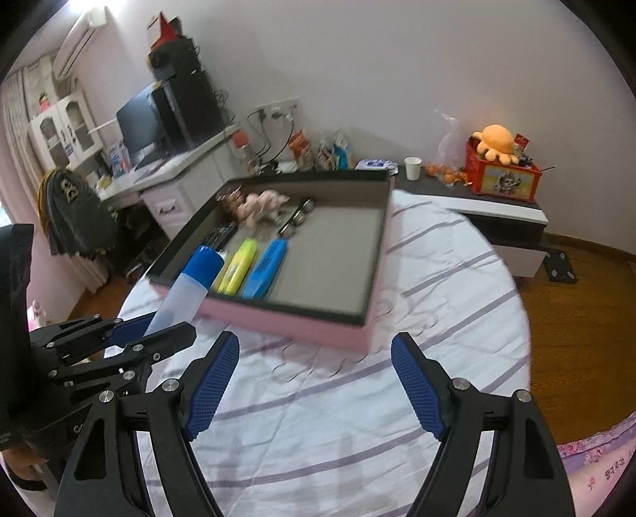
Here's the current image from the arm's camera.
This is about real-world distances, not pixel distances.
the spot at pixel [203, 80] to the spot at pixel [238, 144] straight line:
40.8 cm
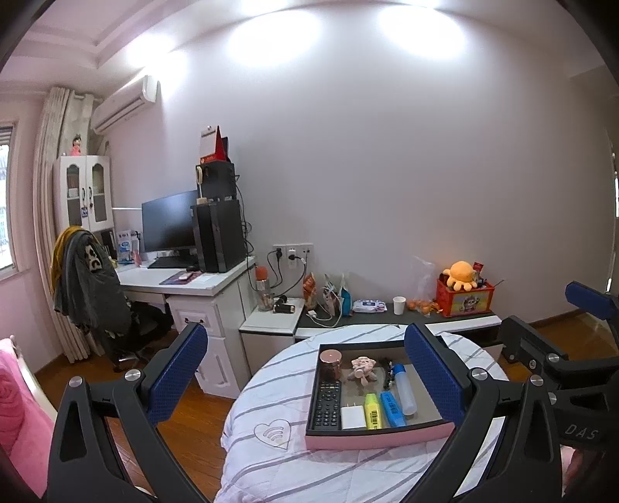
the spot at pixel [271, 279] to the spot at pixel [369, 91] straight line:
132.7 cm
